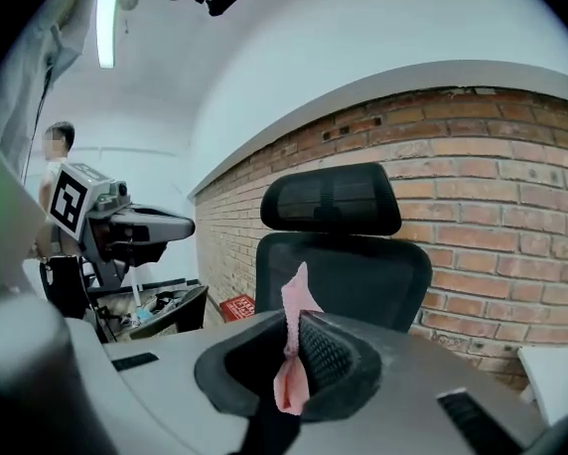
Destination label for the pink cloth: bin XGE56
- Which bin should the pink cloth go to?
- The pink cloth should go to bin XGE56.
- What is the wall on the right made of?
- The wall on the right has a brick surface, with plain white above it.
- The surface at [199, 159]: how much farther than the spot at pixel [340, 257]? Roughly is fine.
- 50 inches
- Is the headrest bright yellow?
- No, it's black.
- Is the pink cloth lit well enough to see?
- Yes, the room is bright enough that the pink cloth shows clearly.
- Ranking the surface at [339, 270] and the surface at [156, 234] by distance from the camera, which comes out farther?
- the surface at [339, 270]
